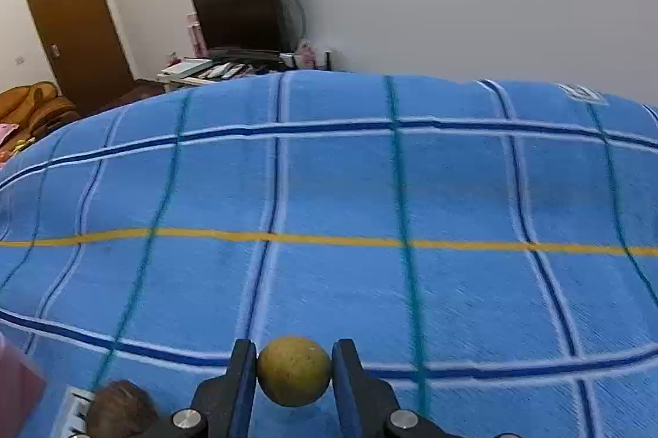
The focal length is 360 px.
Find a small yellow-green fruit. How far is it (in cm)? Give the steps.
Location: (294, 379)
Edges: (294, 335), (294, 407)
Span in pixels = 407 − 335 = 72 px
Actual span ≈ 2.4 cm
Distance = focal length × actual span / span in pixels = 360 × 2.4 / 72 = 12.0 cm
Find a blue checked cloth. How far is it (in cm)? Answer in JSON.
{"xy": [346, 183], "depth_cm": 21.4}
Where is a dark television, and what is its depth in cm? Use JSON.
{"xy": [240, 10], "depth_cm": 145.9}
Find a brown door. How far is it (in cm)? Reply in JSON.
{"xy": [76, 25], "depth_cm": 280.4}
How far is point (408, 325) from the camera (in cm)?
15.4
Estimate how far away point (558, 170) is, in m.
0.175
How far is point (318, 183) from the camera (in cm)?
21.8
